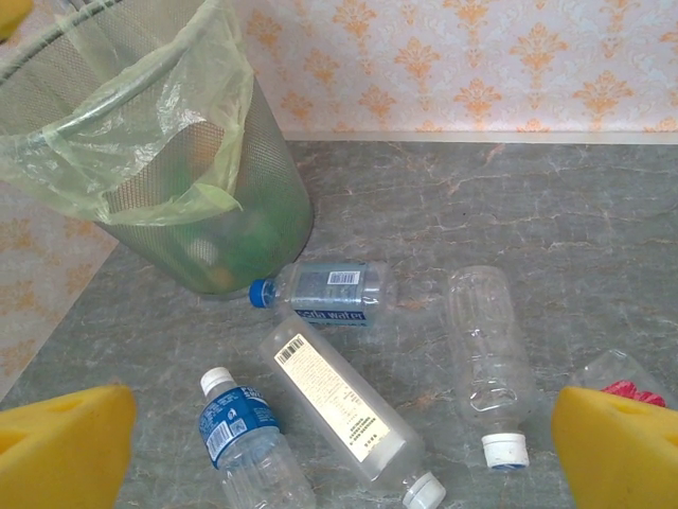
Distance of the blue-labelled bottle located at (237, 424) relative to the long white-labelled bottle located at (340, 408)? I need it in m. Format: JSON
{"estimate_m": 0.092}
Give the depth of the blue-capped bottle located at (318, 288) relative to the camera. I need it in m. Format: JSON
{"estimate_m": 0.420}
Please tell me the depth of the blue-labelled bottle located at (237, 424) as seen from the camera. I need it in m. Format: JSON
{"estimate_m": 0.356}
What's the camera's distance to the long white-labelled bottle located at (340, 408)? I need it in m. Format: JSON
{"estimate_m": 0.340}
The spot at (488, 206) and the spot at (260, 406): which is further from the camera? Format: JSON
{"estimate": "spot at (488, 206)"}
